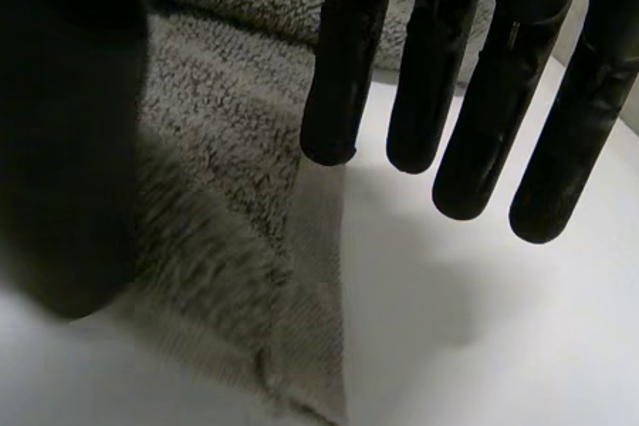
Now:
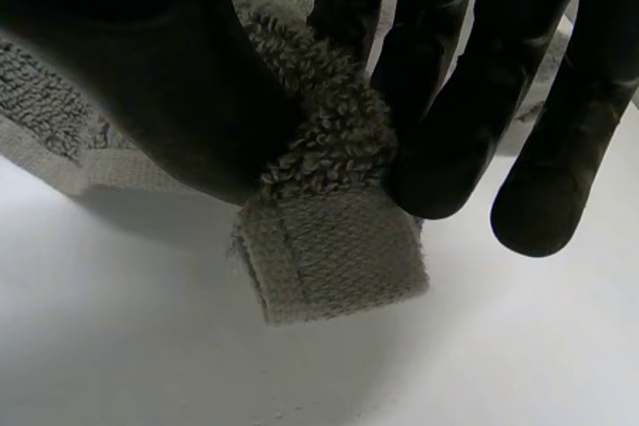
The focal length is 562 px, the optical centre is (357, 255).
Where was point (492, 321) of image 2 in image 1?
[553, 357]
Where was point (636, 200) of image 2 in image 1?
out of view
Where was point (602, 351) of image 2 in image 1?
out of view
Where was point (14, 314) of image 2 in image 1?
out of view
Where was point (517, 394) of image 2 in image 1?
out of view
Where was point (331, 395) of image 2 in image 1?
out of view
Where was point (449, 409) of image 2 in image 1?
out of view
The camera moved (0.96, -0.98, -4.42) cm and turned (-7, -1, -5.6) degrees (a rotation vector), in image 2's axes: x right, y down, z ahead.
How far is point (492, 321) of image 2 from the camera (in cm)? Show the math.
In image 1: (553, 357)
Lens distortion: small
With the camera's turn undone = (553, 357) rotated by (7, 1, 5.6) degrees = (553, 307)
Parallax in x = 553 − 492 = 61 px
Pixels from centre = 553 − 357 = 196 px
Depth = (focal length × move right − pixels from centre × move ahead) / parallax = (562 × 0.96 − 196 × (-4.42)) / 61 = (539.52 − (-866.32)) / 61 = 1405.84 / 61 = 23.0 cm
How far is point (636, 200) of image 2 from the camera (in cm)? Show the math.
In image 1: out of view, so can't triangulate
Estimated depth ≈ 41.5 cm
